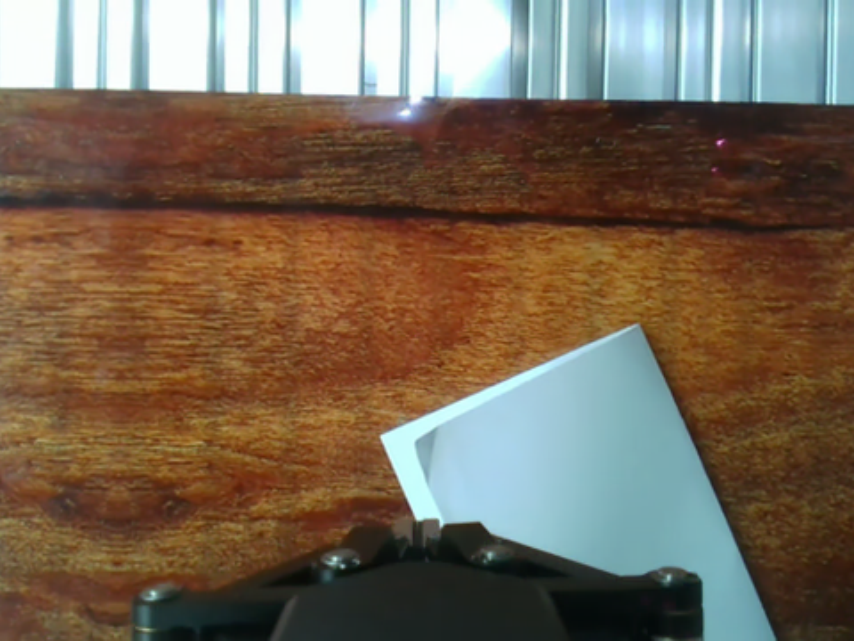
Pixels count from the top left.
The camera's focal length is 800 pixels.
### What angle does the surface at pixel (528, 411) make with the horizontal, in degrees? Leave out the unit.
0

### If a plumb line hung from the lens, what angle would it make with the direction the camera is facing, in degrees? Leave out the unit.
1

